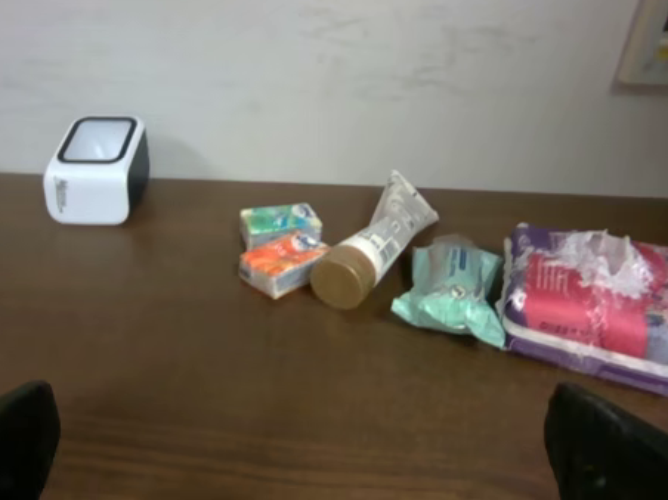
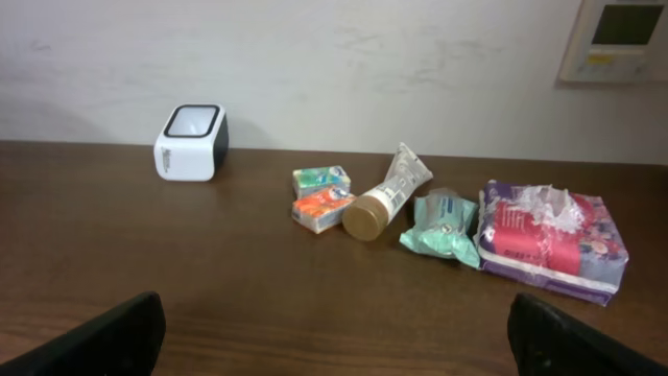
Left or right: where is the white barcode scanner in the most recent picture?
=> Left
